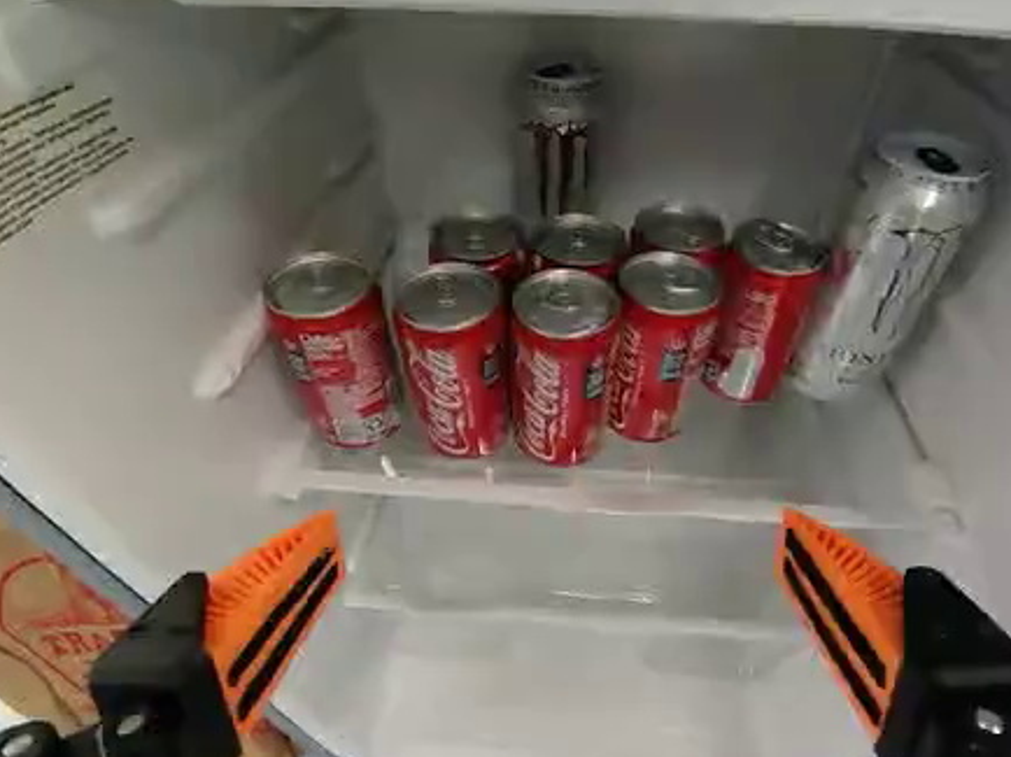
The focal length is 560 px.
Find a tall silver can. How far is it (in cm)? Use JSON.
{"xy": [898, 266], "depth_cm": 29.3}
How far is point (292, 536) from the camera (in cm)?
15.6
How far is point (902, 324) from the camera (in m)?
0.320
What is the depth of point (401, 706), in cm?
57.4
